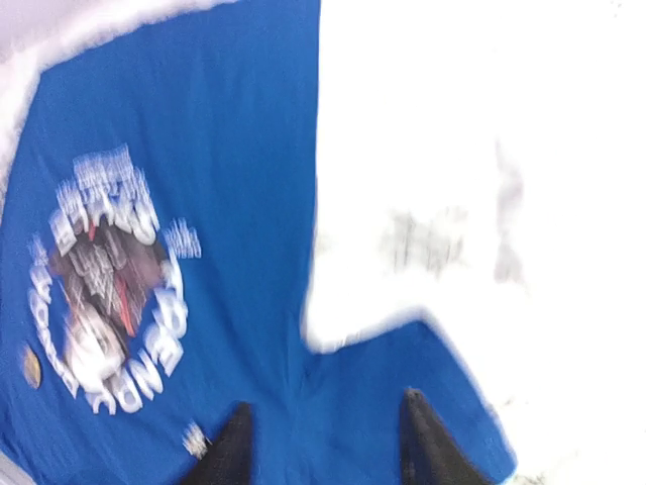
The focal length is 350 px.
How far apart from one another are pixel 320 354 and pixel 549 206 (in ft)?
0.720

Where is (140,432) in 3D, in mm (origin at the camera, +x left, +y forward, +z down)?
(160, 260, 177)

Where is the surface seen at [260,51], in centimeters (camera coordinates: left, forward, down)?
(5.4, 31.6, -19.2)

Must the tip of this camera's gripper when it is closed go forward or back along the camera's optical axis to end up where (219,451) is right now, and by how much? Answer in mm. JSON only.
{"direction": "back", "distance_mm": 26}

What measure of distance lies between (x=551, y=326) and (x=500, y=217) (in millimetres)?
97

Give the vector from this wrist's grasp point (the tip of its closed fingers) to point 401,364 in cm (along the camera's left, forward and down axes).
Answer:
(-6.2, 14.6, 3.9)

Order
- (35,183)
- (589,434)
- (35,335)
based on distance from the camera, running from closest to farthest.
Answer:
(589,434)
(35,335)
(35,183)

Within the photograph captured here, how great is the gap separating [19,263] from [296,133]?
38.0 cm

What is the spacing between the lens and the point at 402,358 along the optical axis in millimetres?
241

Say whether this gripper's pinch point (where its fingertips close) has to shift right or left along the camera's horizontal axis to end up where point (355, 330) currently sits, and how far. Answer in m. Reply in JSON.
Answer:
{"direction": "right", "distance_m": 0.029}

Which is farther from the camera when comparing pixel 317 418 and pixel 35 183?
pixel 35 183

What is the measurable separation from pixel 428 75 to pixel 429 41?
0.044 m

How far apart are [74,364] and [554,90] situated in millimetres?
551

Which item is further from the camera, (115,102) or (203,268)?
(115,102)

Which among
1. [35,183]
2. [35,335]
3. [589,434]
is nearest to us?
[589,434]

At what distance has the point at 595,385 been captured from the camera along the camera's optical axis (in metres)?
0.205

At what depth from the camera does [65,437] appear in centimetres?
27.3

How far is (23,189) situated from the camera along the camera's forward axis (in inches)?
13.92

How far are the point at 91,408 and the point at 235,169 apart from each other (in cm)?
28.0

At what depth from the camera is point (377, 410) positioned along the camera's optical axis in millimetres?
235

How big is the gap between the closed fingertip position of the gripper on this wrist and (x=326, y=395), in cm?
16.3

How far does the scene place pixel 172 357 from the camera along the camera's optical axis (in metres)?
0.270

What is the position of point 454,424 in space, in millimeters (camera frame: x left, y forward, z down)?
(-106, 223, 139)

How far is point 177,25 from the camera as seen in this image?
35.1 centimetres

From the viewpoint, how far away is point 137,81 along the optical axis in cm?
34.1

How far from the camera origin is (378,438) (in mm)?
230
